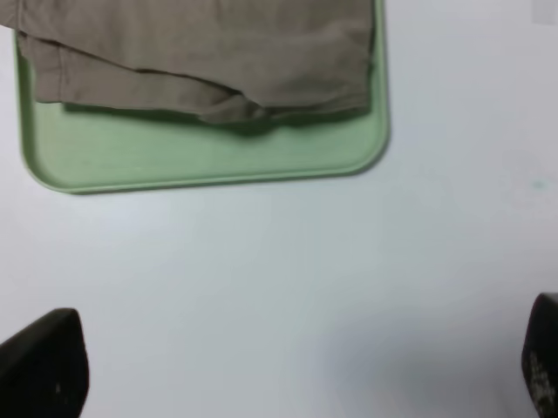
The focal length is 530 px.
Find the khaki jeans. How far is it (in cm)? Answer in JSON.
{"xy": [200, 53], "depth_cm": 36.2}
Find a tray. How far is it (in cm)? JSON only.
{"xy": [200, 161], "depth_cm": 38.8}
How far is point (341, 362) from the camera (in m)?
0.386
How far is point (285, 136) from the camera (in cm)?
38.6
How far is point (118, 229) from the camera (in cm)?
39.1
